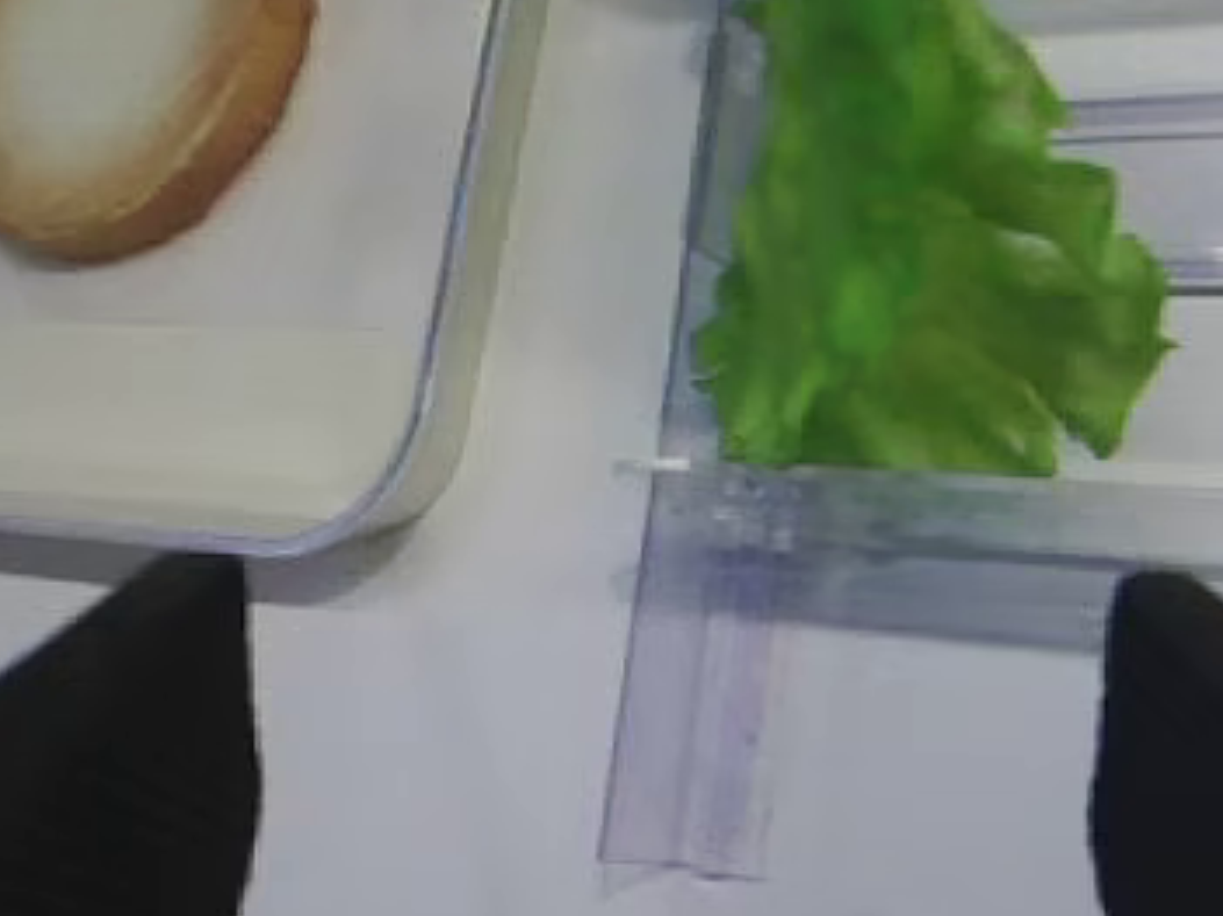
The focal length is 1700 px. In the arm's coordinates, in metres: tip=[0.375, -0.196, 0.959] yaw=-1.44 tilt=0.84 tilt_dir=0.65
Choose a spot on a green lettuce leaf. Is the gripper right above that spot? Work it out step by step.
Green lettuce leaf: at (879, 283)
Going straight down, the gripper lands at: (1201, 775)
Gap right in the image: about -0.016 m
Gap up in the image: about 0.055 m
Image right, in the arm's axes = (cos(yaw), sin(yaw)) = (cos(-1.44), sin(-1.44)) = (0.130, -0.991)
Image up, in the arm's axes = (-sin(yaw), cos(yaw)) = (0.991, 0.130)
Move = gap right * image right + gap up * image up = -0.016 * (0.130, -0.991) + 0.055 * (0.991, 0.130) = (0.052, 0.023) m
New position = tip + move = (0.375, -0.196) + (0.052, 0.023) = (0.427, -0.173) m
Length of the move = sqrt(0.052^2 + 0.023^2) = 0.057 m
Lined up (within 0.02 m)? 0.057 >= 0.02, so no
